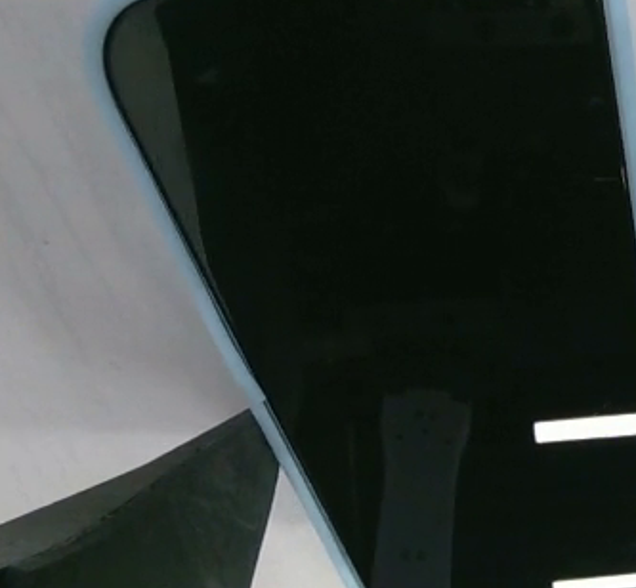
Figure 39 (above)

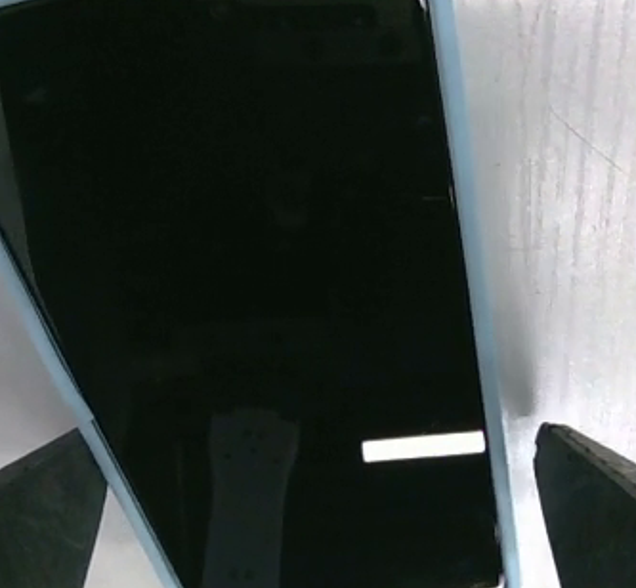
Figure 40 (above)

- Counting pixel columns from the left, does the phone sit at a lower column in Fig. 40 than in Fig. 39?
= yes
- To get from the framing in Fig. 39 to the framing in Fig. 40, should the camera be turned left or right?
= right
